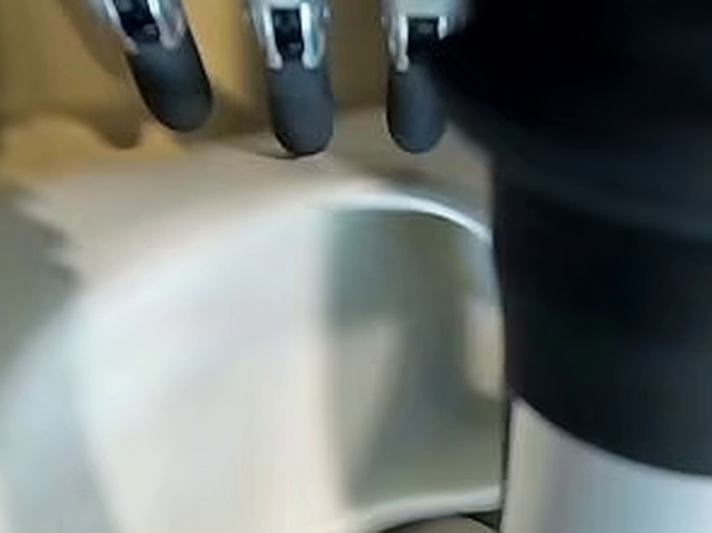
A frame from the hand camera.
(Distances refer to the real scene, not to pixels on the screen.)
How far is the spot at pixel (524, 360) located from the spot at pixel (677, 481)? ~2.0 cm.
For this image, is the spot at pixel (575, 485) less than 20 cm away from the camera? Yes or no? Yes.
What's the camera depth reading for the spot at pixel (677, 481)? ~7.2 cm.
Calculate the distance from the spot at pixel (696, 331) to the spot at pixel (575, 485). ~2.3 cm.
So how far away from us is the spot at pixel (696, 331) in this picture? ~6.5 cm.
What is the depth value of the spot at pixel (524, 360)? ~7.8 cm.
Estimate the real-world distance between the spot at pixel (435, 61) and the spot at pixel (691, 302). ~3.2 cm.
